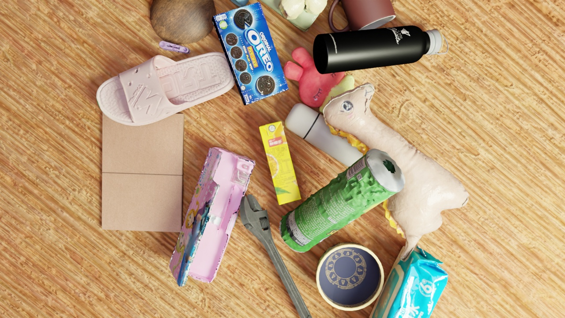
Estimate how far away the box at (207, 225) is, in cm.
67.5
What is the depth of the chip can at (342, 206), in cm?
62.7
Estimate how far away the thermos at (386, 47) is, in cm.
65.8
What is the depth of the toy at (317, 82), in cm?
68.4
